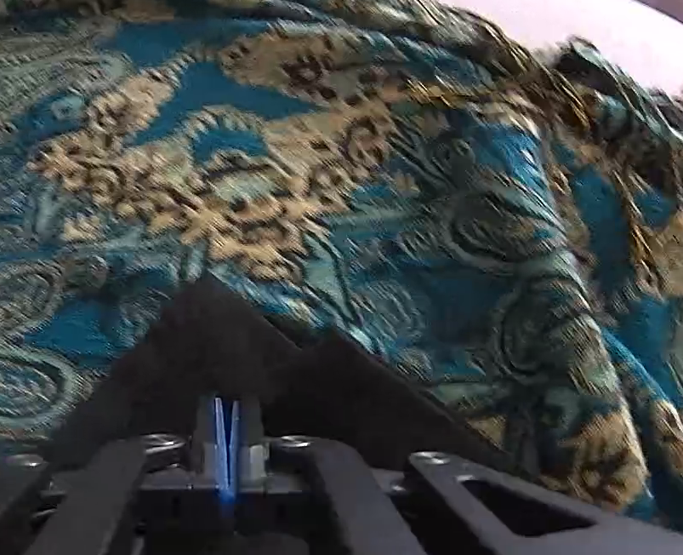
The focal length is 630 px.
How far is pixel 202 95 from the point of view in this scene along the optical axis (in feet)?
0.787

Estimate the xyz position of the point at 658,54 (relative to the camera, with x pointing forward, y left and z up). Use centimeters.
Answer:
(28.8, -17.0, 11.1)

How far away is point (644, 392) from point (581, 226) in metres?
0.063

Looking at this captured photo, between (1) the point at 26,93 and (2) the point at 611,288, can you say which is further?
(1) the point at 26,93

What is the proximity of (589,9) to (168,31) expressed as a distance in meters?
0.225

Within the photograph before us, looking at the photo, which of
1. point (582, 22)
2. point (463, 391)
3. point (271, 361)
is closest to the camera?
point (271, 361)

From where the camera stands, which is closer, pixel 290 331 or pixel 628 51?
pixel 290 331

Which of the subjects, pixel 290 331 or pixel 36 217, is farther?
pixel 36 217

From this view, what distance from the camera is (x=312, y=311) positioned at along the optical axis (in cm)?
19.2

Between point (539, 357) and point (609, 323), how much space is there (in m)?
0.042

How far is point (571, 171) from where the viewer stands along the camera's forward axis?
0.216 meters

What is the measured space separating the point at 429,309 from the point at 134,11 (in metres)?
0.197

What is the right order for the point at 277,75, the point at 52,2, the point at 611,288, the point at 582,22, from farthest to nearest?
1. the point at 582,22
2. the point at 52,2
3. the point at 277,75
4. the point at 611,288

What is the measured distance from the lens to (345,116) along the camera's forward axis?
23.4 cm

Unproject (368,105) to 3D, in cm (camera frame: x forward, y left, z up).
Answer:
(23.3, -1.1, 6.4)

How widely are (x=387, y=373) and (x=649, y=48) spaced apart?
24.2 cm

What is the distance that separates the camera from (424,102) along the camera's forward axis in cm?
22.4

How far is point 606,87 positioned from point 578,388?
0.406 ft

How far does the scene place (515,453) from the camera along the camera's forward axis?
0.174m

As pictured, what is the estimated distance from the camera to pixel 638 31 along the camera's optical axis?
300 millimetres

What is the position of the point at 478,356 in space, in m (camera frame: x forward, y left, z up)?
(0.188, -0.042, -0.023)

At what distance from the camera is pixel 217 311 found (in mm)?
176

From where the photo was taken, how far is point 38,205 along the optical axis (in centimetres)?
21.2
